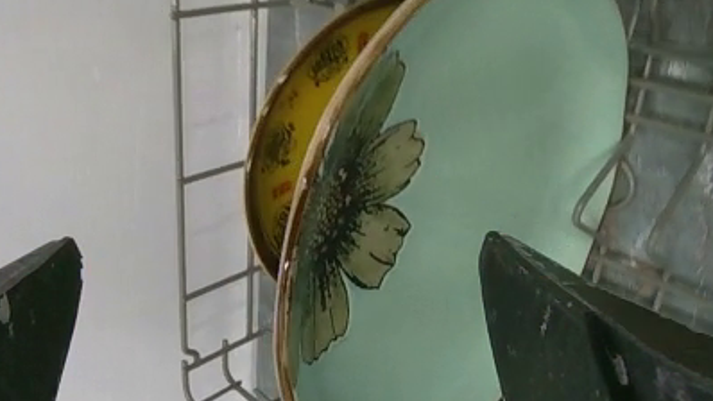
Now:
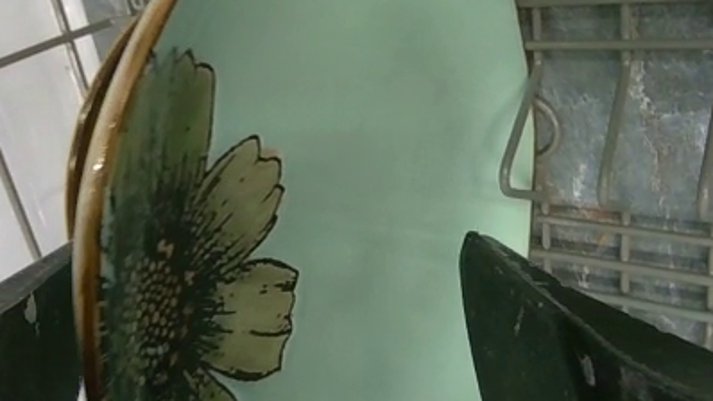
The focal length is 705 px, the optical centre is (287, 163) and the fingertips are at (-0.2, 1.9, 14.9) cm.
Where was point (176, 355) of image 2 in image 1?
[326, 246]
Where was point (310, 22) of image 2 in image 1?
[476, 55]
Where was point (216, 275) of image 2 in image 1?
[363, 205]
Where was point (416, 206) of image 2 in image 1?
[505, 213]
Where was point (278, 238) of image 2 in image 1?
[405, 197]
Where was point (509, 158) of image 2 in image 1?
[585, 199]
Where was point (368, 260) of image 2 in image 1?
[459, 239]
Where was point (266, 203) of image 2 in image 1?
[406, 169]
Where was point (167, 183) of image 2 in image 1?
[357, 133]
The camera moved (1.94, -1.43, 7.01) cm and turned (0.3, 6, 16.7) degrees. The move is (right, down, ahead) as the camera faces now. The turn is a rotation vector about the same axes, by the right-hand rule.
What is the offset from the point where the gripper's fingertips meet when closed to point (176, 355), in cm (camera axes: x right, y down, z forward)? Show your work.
Same point in image 1: (326, 246)
Lens distortion: small
Corrected for the turn = (326, 246) rotated by (-0.3, -6, -16.7) degrees = (276, 246)
Shift in y = 246 - 355 = -109 px
Pixels from centre = 246 - 163 = 83 px
Depth = (focal length · move down - pixels from centre · move ahead) / shift = (705 · (-1.43) - 83 · 7.01) / (-109) = (-1008.15 - 581.83) / (-109) = -1589.98 / (-109) = 14.6 cm
Right of the camera = (x - centre x) · depth / focal length = (176 - 287) · 14.6 / 705 = -2.3 cm
Down from the camera = (y - centre y) · depth / focal length = (355 - 163) · 14.6 / 705 = 4.0 cm
Offset = (right, down, depth) - fingertips = (-2.3, 4.0, 14.6) - (-0.2, 1.9, 14.9) = (-2.1, 2.1, -0.3) cm
Between the fingers? maybe
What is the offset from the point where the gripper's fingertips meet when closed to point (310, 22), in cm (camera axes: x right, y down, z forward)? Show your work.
Same point in image 1: (476, 55)
Lens distortion: small
Corrected for the turn = (476, 55) rotated by (-0.3, -6, -16.7) degrees = (362, 23)
Shift in x = 362 - 310 = 52 px
Pixels from centre = 362 - 287 = 75 px
Depth = (focal length · move right - pixels from centre · move ahead) / shift = (705 · 1.94 - 75 · 7.01) / 52 = (1367.7 - 525.75) / 52 = 841.95 / 52 = 16.2 cm
Right of the camera = (x - centre x) · depth / focal length = (310 - 287) · 16.2 / 705 = 0.5 cm
Down from the camera = (y - centre y) · depth / focal length = (22 - 163) · 16.2 / 705 = -3.2 cm
Offset = (right, down, depth) - fingertips = (0.5, -3.2, 16.2) - (-0.2, 1.9, 14.9) = (0.7, -5.1, 1.3) cm
Between the fingers? no
